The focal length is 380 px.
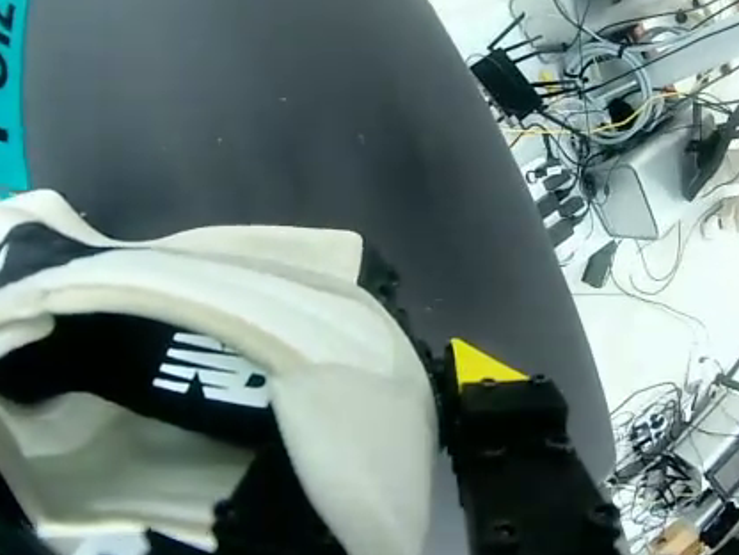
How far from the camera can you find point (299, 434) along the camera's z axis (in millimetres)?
70

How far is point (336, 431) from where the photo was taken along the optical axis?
0.072 meters

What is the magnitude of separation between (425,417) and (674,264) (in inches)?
61.02

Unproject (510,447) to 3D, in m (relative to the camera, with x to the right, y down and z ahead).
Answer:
(0.029, 0.039, 0.073)

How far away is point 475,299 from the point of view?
0.926ft

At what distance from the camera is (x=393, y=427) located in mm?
78

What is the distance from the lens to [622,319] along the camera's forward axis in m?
1.130

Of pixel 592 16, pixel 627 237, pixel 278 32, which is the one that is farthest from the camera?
pixel 627 237

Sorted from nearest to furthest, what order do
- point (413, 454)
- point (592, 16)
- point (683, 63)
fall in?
point (413, 454) < point (683, 63) < point (592, 16)

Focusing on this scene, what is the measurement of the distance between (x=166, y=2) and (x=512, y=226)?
36.4 cm

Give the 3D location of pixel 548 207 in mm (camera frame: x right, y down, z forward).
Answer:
(463, -173, 883)

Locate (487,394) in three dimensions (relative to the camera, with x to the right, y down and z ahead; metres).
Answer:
(0.027, 0.029, 0.084)

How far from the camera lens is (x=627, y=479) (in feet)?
3.873

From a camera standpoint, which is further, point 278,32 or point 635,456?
point 635,456

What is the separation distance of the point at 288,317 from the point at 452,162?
220 mm

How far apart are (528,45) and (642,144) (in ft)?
1.343

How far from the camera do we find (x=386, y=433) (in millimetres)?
76

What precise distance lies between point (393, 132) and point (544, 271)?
16.4cm

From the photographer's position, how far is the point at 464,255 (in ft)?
0.906

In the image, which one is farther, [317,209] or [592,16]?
[592,16]

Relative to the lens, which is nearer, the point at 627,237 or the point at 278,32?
the point at 278,32

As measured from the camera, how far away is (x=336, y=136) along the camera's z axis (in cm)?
25.9

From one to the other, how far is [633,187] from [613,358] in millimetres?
718
